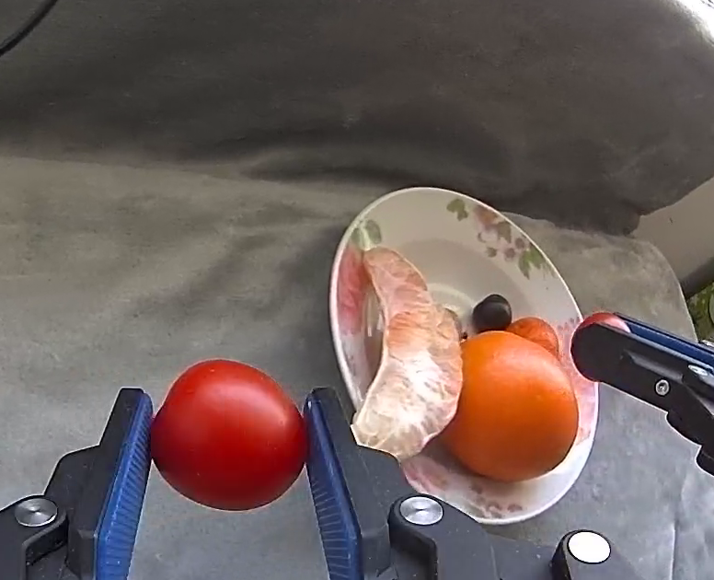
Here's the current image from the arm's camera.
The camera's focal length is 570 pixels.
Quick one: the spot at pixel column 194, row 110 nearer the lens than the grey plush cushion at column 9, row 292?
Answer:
no
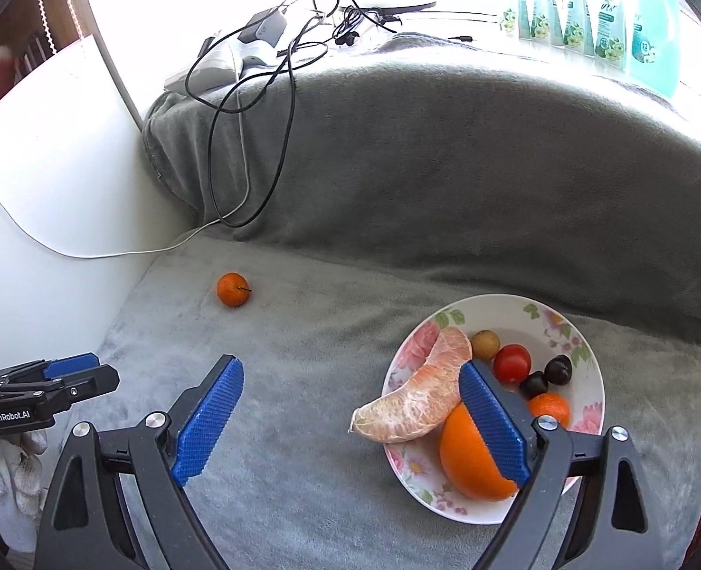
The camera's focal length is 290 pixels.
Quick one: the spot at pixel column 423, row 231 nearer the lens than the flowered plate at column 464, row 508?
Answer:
no
